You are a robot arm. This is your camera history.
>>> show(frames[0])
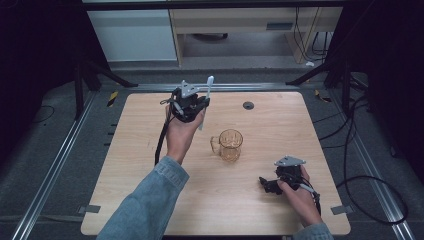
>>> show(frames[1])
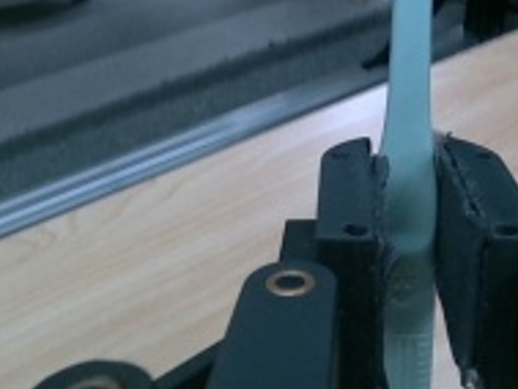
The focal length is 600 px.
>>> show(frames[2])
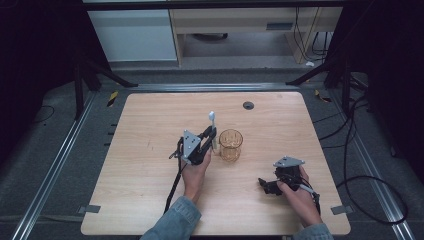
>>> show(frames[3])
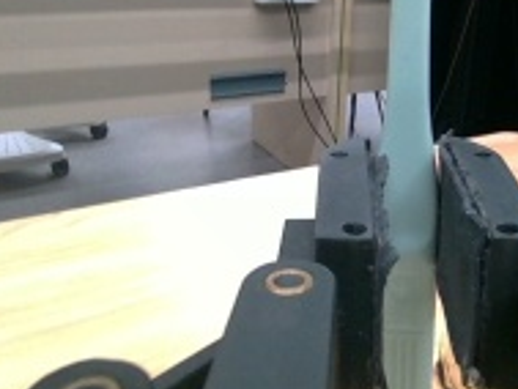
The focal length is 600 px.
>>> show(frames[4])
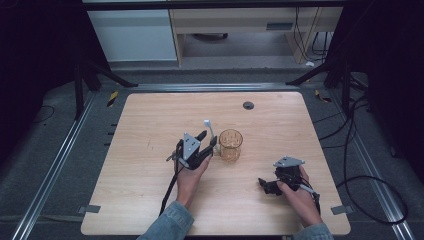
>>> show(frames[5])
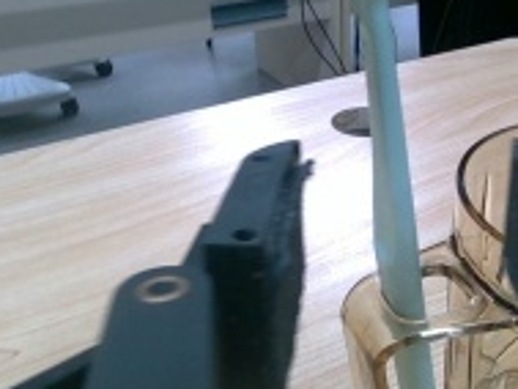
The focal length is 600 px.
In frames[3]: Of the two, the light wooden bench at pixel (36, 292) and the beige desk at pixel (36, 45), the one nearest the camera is the light wooden bench.
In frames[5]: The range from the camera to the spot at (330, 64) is 174.4cm.
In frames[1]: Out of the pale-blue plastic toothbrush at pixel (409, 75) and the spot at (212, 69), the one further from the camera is the spot at (212, 69).
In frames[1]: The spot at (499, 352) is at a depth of 7.8cm.
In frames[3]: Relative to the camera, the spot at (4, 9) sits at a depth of 131.1cm.
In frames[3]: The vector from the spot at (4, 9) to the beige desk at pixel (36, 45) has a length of 9.5cm.
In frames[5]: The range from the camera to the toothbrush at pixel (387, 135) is 9.6cm.
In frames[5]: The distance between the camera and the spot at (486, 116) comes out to 40.9cm.
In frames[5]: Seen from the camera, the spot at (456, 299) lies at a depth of 13.6cm.
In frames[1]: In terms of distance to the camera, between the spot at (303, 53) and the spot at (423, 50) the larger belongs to the spot at (303, 53).
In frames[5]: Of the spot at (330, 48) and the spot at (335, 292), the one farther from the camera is the spot at (330, 48).
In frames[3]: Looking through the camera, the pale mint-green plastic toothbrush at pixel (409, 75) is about 10.3cm away.
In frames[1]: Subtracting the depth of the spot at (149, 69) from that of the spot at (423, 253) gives -152.2cm.
